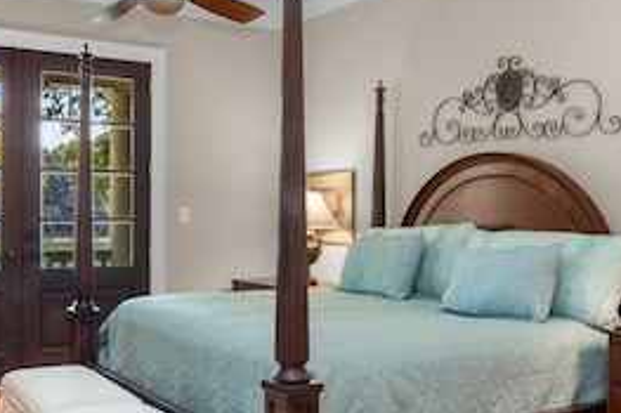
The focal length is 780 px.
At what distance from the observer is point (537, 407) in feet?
10.3

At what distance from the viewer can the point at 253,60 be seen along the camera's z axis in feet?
19.9

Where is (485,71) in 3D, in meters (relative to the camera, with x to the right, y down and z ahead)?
(0.99, -0.77, 4.63)

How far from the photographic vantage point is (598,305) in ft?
11.6

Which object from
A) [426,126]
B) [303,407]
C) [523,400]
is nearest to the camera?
[303,407]

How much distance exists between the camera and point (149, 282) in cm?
557

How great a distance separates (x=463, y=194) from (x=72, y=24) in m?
2.82

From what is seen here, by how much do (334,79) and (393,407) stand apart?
11.4 ft

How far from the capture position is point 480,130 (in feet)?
15.3

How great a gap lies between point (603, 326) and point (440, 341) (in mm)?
925

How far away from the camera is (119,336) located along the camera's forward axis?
3638 millimetres

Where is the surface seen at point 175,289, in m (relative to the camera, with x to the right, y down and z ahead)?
(-0.99, 0.60, 5.63)

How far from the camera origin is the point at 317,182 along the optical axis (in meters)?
5.88

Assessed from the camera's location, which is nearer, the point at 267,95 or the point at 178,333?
the point at 178,333

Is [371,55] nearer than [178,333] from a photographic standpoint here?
No

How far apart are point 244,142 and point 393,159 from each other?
1.31 m

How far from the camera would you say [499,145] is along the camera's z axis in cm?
455

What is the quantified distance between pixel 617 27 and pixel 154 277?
11.0 ft

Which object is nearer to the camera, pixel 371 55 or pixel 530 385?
pixel 530 385

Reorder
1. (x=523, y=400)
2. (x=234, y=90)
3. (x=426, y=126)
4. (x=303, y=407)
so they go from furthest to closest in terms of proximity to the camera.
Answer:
(x=234, y=90) → (x=426, y=126) → (x=523, y=400) → (x=303, y=407)

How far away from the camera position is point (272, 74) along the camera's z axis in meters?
6.15

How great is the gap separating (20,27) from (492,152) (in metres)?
3.11

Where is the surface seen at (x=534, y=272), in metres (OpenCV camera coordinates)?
(0.97, 0.29, 3.55)
